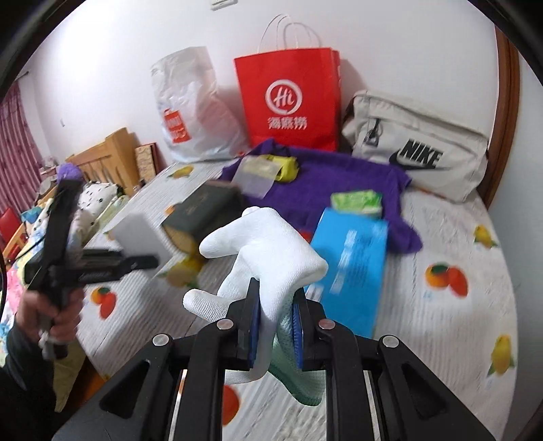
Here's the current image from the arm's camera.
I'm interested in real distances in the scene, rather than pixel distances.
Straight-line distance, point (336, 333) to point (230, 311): five centimetres.
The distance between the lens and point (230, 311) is nine centimetres.
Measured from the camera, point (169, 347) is six centimetres away.
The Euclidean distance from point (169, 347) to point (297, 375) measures seven centimetres.
